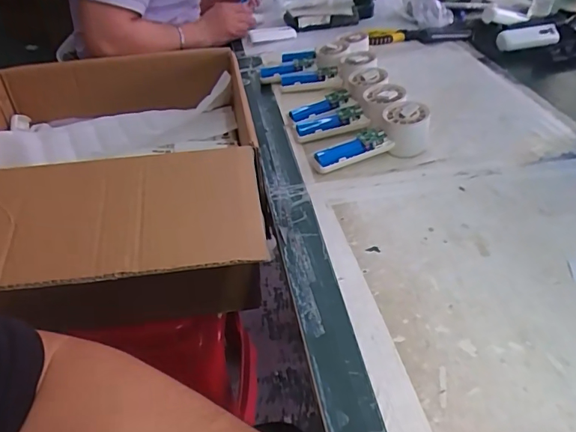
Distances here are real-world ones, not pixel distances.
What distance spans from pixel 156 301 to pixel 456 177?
426mm

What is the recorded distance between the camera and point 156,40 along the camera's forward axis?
0.933 m

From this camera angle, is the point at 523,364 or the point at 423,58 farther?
the point at 423,58

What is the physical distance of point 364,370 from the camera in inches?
14.73

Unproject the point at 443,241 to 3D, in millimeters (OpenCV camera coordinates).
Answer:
(160, 26, 483)

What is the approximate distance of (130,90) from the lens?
75.8cm

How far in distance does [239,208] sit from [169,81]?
0.403m

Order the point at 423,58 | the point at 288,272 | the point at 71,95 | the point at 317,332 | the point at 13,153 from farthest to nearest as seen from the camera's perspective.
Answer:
the point at 423,58 > the point at 71,95 > the point at 13,153 > the point at 288,272 > the point at 317,332

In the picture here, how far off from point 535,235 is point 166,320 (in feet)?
1.580

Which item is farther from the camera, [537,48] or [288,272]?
[537,48]

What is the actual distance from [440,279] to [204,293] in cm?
32.8

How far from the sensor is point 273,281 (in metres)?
1.392

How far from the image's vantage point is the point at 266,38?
0.918 meters

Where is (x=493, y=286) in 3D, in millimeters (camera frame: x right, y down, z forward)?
(190, 65, 436)

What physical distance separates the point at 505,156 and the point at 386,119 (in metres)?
0.157

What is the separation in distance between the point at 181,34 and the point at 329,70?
1.370ft

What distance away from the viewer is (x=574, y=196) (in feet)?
1.732

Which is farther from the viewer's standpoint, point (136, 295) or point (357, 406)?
point (136, 295)

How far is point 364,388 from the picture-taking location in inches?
14.25

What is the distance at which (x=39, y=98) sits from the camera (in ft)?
2.576

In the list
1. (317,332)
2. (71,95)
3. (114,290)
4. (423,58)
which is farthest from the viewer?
(423,58)

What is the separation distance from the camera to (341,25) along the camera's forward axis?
3.228ft

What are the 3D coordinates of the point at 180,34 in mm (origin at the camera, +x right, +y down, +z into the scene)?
(-232, -390, 955)
